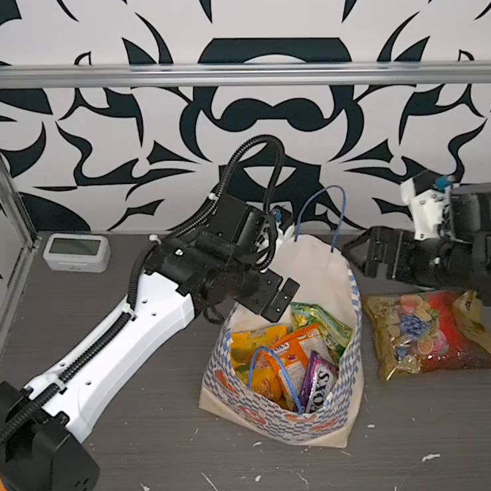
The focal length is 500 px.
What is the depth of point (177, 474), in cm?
87.9
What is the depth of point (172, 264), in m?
0.555
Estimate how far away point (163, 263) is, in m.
0.557
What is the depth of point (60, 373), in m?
0.465
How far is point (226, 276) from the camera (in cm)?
58.0
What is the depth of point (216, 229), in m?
0.605
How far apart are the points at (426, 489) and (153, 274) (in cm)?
62.6
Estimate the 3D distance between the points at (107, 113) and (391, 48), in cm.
56.9
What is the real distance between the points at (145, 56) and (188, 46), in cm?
8.3
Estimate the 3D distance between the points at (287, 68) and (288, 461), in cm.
71.8
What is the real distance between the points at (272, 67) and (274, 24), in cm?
7.6
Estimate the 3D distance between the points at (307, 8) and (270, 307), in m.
0.542
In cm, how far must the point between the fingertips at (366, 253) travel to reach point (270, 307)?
16.2
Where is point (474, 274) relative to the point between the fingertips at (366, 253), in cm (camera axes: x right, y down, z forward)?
6.8, 3.5, -19.9
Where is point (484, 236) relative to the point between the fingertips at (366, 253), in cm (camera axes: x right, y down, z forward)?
7.6, -0.5, -20.5
